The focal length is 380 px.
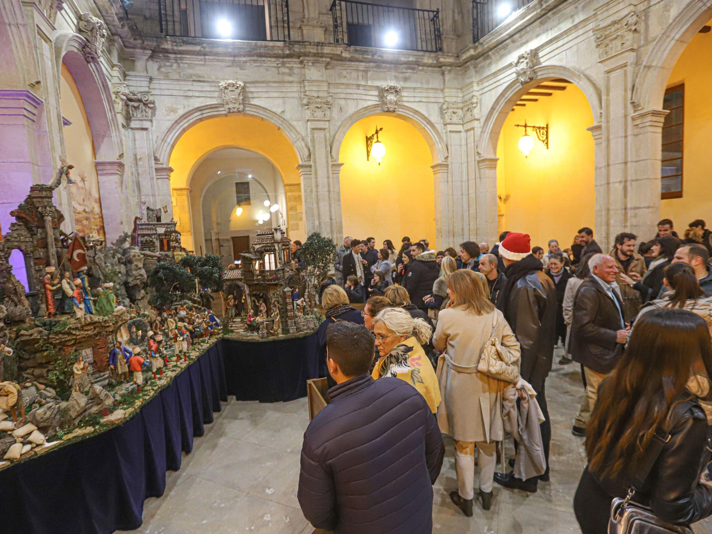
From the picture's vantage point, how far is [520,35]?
32.7 feet

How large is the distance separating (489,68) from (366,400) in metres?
12.2

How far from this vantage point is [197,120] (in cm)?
1026

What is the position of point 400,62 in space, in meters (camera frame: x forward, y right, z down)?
(11.50, 1.31, -6.09)

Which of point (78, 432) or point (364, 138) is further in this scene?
point (364, 138)

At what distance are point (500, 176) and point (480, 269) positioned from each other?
12.2 metres

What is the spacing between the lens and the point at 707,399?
4.94 feet

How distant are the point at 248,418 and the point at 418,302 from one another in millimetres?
2883

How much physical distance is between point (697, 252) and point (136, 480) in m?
4.97

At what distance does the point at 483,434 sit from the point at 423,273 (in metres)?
3.19

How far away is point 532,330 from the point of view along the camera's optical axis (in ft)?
10.2

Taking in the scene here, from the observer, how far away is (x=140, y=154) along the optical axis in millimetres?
9599

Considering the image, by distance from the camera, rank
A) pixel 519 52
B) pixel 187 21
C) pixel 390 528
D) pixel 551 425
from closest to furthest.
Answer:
pixel 390 528 < pixel 551 425 < pixel 519 52 < pixel 187 21

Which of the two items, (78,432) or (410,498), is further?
(78,432)

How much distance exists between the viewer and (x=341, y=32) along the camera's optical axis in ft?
37.7

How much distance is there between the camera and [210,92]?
10.2 meters

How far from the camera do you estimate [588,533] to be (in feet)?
5.49

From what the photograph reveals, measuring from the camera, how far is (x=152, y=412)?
331cm

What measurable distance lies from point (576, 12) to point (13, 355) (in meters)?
11.2

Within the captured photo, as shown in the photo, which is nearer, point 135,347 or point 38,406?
point 38,406

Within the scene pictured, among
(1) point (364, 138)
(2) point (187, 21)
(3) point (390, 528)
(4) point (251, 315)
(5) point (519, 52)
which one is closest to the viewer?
(3) point (390, 528)

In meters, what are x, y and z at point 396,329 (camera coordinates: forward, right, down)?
(2.39, 0.25, 0.39)

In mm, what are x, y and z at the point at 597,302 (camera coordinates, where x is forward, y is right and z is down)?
(3396, 2088, 311)
